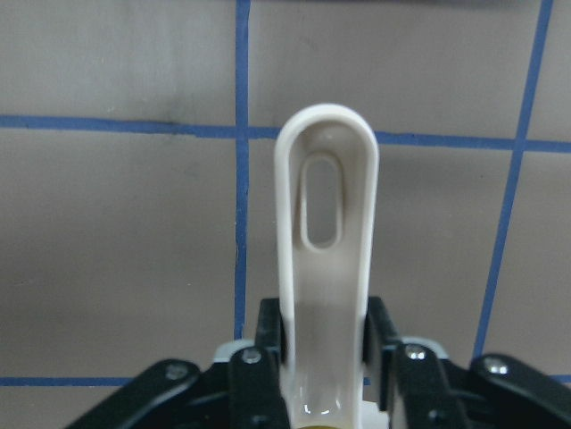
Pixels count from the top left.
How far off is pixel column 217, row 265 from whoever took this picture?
Close to 372 millimetres.

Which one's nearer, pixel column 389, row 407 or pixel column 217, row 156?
Going with pixel column 389, row 407.

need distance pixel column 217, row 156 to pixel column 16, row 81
They're about 162 millimetres apart.

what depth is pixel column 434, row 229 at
I'd say 377 millimetres.

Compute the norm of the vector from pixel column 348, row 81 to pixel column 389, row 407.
About 272 millimetres apart.

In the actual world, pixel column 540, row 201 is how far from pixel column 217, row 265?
roughly 297 millimetres

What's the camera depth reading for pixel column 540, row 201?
About 377 millimetres from the camera.

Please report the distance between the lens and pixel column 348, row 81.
It's about 337 millimetres away.

